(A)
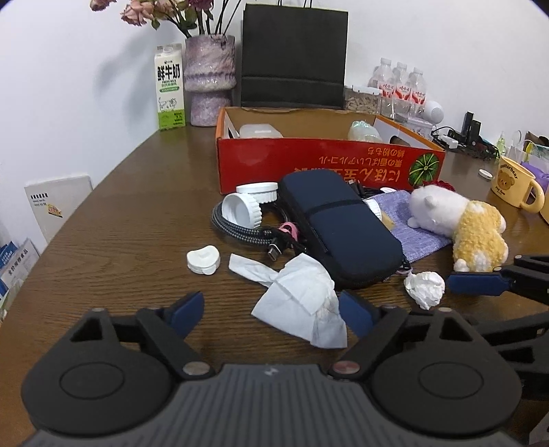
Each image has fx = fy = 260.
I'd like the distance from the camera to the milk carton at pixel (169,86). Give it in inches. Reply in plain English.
The depth of the milk carton at pixel (169,86) is 21.4 inches.
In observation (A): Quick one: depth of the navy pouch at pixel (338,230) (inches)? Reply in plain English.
The camera's distance to the navy pouch at pixel (338,230) comes out to 8.0 inches.
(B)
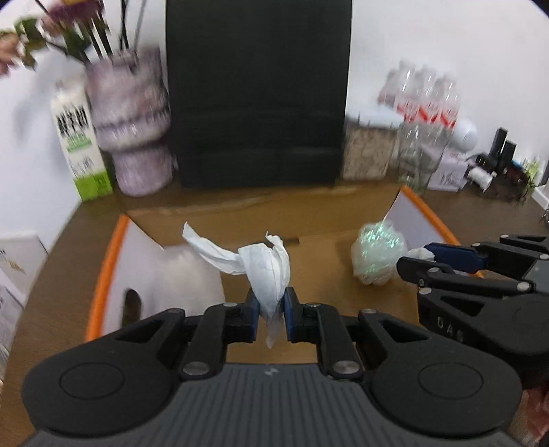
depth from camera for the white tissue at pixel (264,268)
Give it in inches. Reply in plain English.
The white tissue at pixel (264,268) appears at a camera distance of 5.3 inches.
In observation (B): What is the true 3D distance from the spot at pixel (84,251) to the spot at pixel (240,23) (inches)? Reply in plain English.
Taking depth into account, the spot at pixel (84,251) and the spot at pixel (240,23) are 15.1 inches apart.
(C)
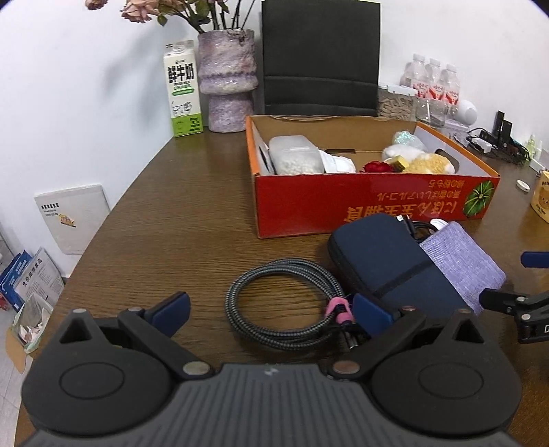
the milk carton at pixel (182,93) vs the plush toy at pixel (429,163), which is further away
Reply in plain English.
Comparing how far the milk carton at pixel (182,93) and the plush toy at pixel (429,163) are from the camera, the farther is the milk carton.
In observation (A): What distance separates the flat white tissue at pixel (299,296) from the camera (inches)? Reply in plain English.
The range from the camera to the flat white tissue at pixel (299,296) is 6.5 inches.
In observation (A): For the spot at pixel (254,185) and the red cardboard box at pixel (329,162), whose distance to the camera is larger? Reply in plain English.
Of the spot at pixel (254,185) and the red cardboard box at pixel (329,162), the one farther from the camera is the red cardboard box at pixel (329,162).
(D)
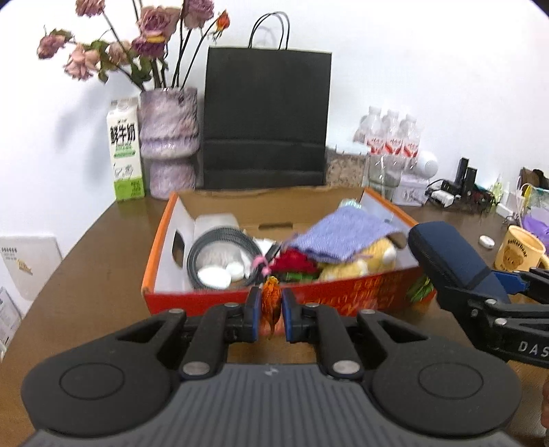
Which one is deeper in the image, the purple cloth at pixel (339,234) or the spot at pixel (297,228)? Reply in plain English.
Comparing the spot at pixel (297,228) with the purple cloth at pixel (339,234), the object at greater depth is the spot at pixel (297,228).
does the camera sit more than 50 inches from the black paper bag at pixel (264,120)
no
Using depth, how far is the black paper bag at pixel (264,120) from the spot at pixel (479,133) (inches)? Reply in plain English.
The distance from the black paper bag at pixel (264,120) to the spot at pixel (479,133) is 31.2 inches.
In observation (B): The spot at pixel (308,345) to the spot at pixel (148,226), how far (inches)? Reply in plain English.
The Euclidean distance from the spot at pixel (308,345) to the spot at pixel (148,226) measures 8.1 inches.
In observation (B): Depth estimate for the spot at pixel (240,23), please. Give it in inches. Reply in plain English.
The spot at pixel (240,23) has a depth from the camera of 10.0 inches.
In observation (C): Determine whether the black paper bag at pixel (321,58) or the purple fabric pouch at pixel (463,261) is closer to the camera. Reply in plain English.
Between the black paper bag at pixel (321,58) and the purple fabric pouch at pixel (463,261), the one closer to the camera is the purple fabric pouch.
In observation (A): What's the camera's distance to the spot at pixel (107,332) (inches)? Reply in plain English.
The picture puts the spot at pixel (107,332) at a depth of 2.8 inches.
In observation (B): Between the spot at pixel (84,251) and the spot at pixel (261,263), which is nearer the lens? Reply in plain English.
Of the spot at pixel (261,263) and the spot at pixel (84,251), nearest the camera position is the spot at pixel (261,263).
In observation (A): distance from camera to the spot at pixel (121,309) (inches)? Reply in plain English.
Along the camera's viewing axis, the spot at pixel (121,309) is 6.7 inches out.
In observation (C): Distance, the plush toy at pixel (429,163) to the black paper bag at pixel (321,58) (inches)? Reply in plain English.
Straight-line distance, the plush toy at pixel (429,163) to the black paper bag at pixel (321,58): 13.6 inches.
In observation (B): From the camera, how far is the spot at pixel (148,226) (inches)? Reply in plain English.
Seen from the camera, the spot at pixel (148,226) lies at a depth of 10.2 inches.
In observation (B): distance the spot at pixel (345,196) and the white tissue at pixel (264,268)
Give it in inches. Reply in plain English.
Measured in 3D, the distance from the spot at pixel (345,196) to the white tissue at pixel (264,268) is 7.2 inches.
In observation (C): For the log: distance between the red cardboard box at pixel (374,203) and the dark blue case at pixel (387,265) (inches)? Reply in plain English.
The vector from the red cardboard box at pixel (374,203) to the dark blue case at pixel (387,265) has a length of 3.4 inches.
